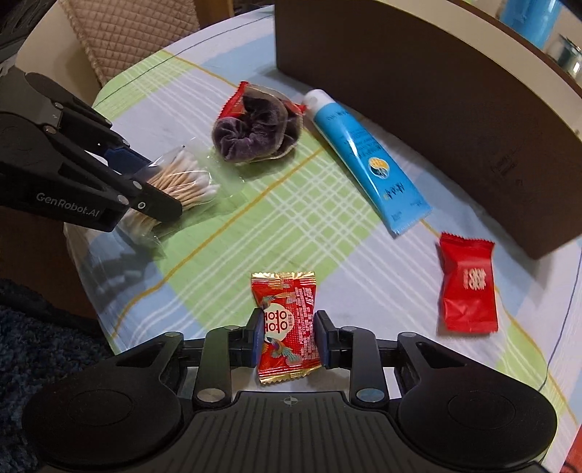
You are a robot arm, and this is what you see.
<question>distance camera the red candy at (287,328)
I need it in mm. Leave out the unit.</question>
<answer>134</answer>
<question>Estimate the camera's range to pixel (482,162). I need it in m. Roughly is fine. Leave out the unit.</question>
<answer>0.17</answer>
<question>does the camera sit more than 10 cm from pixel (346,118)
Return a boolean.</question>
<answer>true</answer>
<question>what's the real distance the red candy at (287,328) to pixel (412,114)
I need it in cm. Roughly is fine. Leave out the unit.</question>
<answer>19</answer>
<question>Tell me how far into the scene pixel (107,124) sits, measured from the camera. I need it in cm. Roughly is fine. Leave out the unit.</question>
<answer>15</answer>
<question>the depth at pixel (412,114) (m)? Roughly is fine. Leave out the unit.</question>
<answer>0.19</answer>
